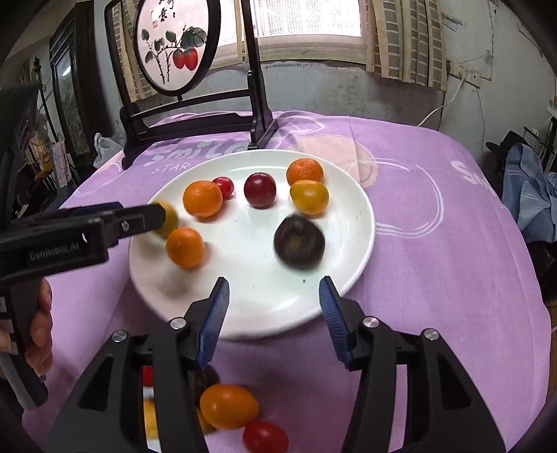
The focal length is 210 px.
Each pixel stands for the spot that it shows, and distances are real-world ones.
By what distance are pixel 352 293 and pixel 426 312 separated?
0.070 meters

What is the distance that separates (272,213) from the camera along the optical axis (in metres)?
0.240

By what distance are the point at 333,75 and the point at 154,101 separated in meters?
0.998

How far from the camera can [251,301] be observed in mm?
168

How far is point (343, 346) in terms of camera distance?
76 millimetres

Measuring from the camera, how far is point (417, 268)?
0.542ft

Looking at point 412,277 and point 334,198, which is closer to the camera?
point 412,277

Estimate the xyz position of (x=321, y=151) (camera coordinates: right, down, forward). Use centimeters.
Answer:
(7.1, -11.8, 31.1)

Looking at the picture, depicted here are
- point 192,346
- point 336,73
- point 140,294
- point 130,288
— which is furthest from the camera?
point 336,73

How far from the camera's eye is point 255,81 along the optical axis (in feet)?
0.972

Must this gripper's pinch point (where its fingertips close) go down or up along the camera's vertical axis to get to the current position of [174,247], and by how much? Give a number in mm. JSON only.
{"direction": "up", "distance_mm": 19}

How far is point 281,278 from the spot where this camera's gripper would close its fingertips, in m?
0.053

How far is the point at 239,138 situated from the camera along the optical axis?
395 millimetres

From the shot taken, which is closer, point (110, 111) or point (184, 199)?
point (184, 199)

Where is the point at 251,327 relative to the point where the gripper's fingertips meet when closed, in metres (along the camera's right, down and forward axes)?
(-0.018, 0.029, 0.001)

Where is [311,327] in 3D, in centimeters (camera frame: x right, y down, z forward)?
(2.8, 7.8, 15.3)

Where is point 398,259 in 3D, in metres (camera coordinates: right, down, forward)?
(0.115, 0.030, 0.175)

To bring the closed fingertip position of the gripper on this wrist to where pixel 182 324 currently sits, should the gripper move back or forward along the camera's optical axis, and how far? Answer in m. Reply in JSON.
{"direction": "back", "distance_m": 0.055}

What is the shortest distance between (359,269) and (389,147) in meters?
0.265

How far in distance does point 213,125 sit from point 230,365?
40.8 cm

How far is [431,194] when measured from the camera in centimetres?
22.3

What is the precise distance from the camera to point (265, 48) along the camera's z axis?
70.9cm

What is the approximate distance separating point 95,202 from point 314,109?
918mm

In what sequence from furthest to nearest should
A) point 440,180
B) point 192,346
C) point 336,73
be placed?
1. point 336,73
2. point 440,180
3. point 192,346

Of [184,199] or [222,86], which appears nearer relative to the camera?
[184,199]

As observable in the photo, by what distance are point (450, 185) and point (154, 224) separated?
1.174 ft

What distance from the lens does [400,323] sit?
0.137 m
